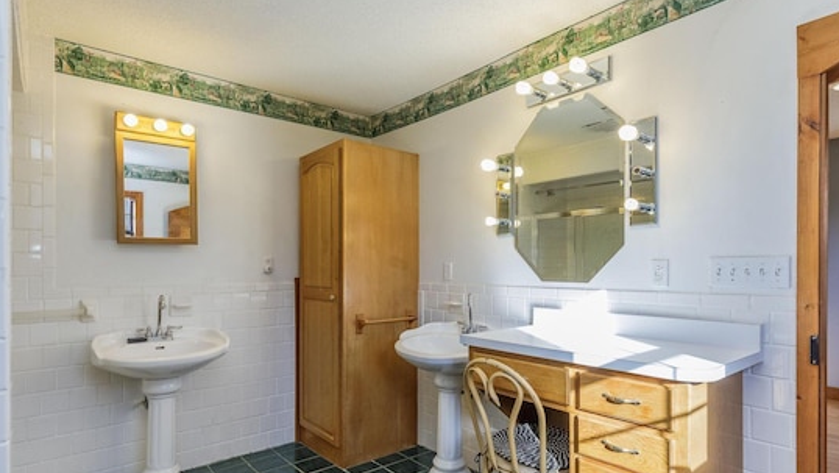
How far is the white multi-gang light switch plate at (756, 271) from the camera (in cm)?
170.4
